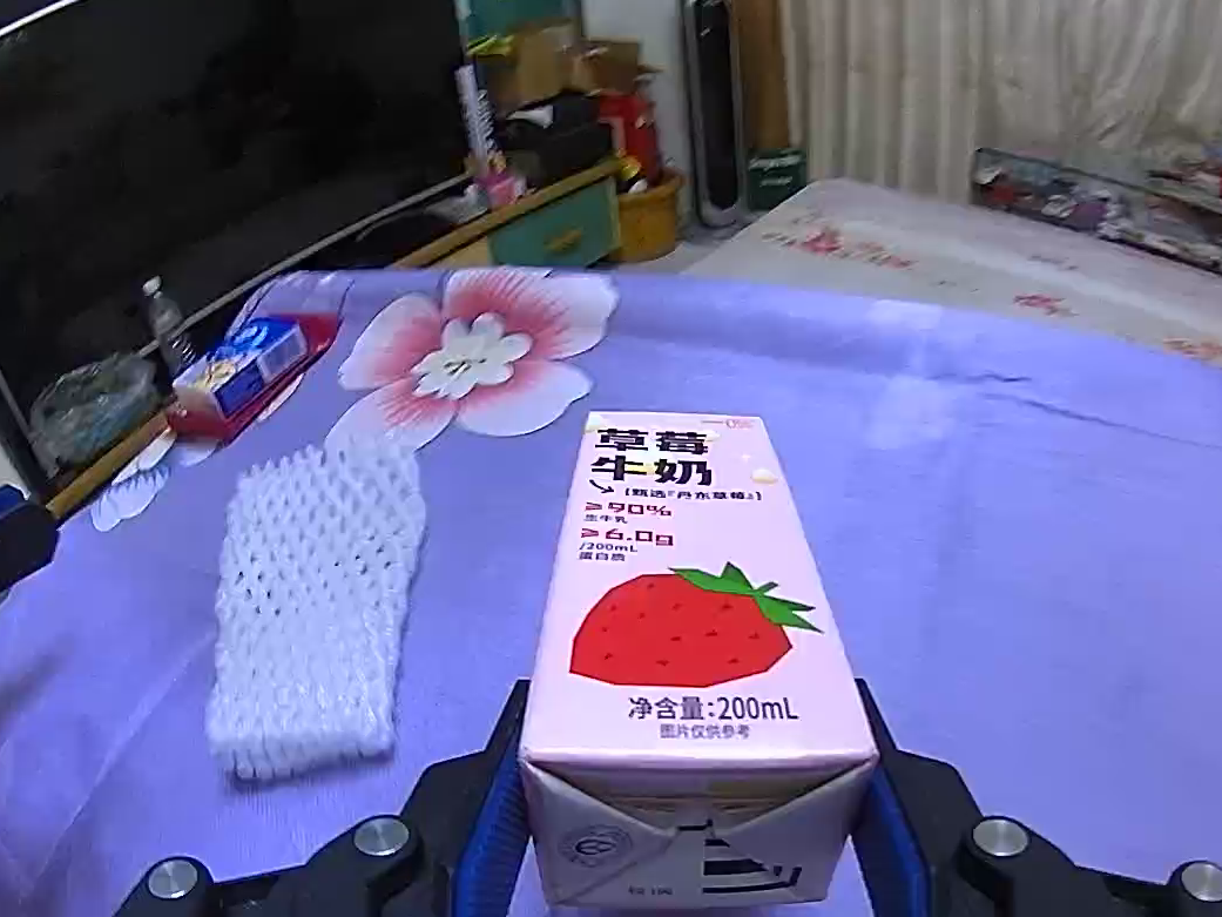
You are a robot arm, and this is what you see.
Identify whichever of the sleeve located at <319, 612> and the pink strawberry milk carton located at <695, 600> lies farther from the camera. sleeve
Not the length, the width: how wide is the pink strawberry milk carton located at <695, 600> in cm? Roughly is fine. 4
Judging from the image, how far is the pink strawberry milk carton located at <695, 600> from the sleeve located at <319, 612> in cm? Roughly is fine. 17
